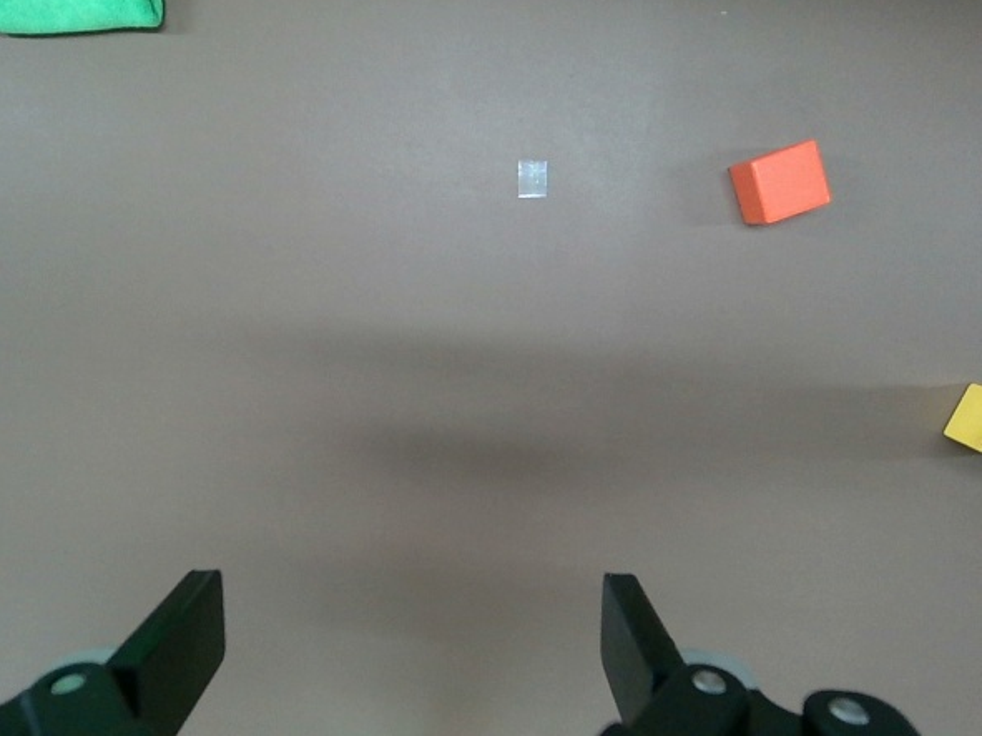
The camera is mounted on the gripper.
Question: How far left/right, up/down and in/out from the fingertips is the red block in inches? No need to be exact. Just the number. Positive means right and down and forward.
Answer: [10, -6, 13]

